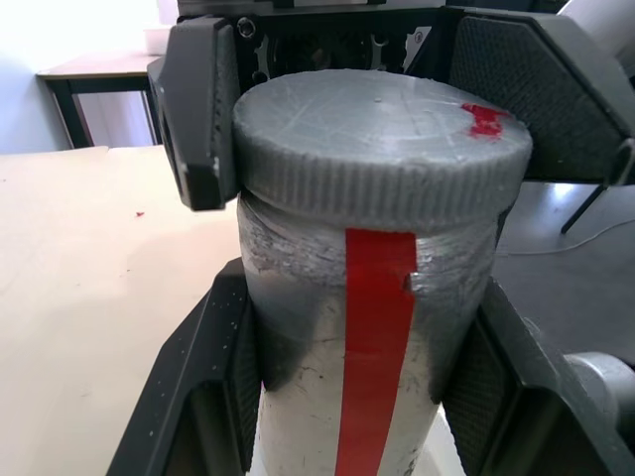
(1) What is the direct line distance between the point at (477, 39) and the point at (354, 360)? [m]
Solution: 0.061
(2) Tell me if the point at (231, 280) is beyond 0.04 m from the camera.
Solution: yep
(3) What's the distance to the point at (417, 419) from the camera position? [m]
Solution: 0.075
(4) Along the viewing direction, how far away is the point at (477, 39)? [m]
Solution: 0.071
(5) What's the distance from my viewpoint to the point at (357, 393)? [m]
Solution: 0.066
